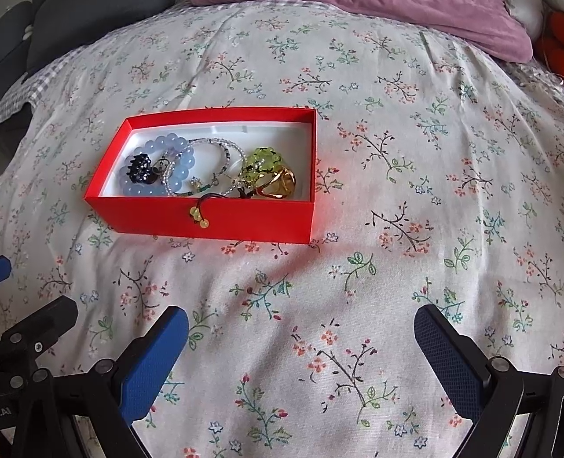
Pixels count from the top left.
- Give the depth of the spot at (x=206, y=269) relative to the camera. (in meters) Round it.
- 0.19 meters
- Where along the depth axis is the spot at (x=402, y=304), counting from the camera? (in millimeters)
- 170 millimeters
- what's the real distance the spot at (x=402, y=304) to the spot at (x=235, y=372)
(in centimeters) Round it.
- 12 centimeters
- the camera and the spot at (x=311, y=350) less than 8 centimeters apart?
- no
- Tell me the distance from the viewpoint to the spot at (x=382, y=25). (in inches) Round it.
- 13 inches
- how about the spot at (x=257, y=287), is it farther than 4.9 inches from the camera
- yes
